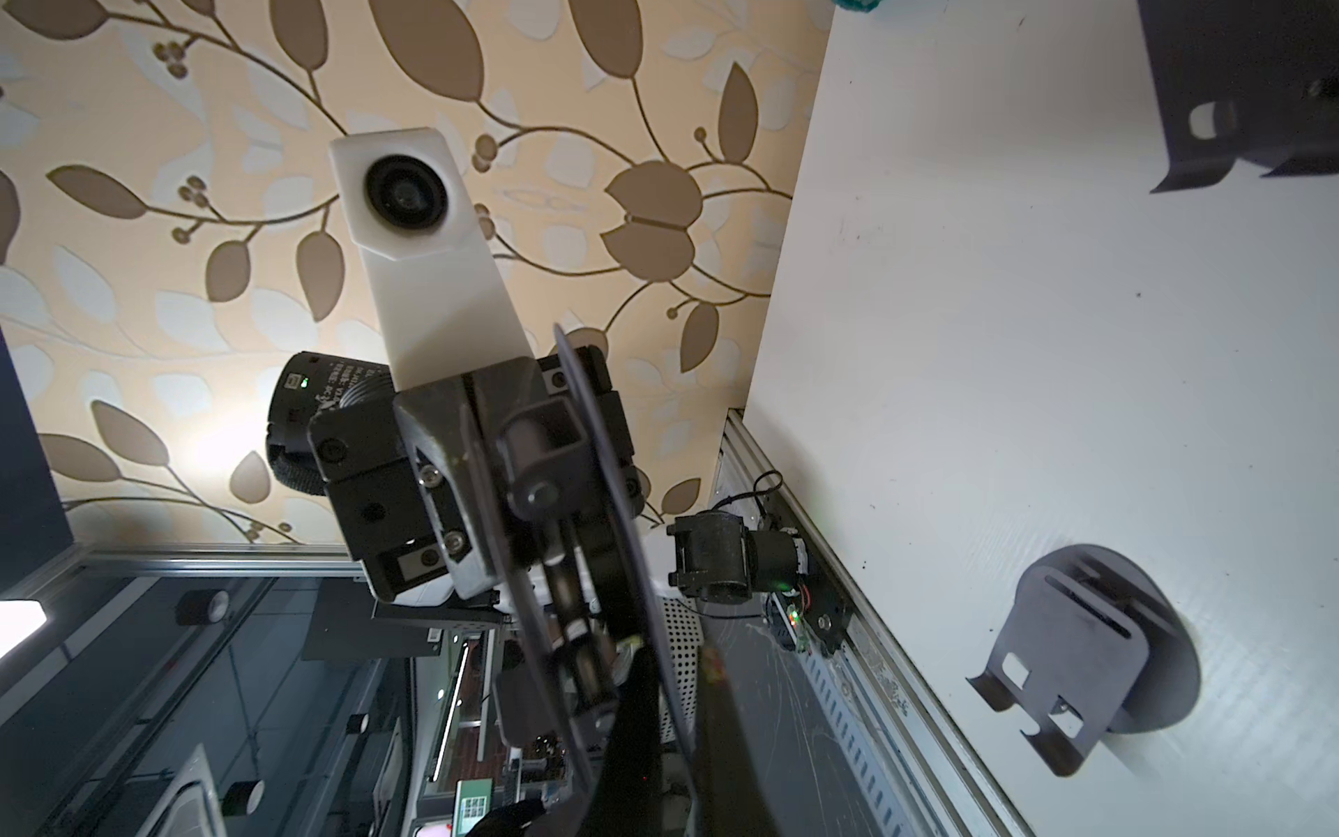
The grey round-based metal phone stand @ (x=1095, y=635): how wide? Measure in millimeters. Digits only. 89
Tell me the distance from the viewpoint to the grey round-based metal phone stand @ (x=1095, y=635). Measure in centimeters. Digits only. 23.3
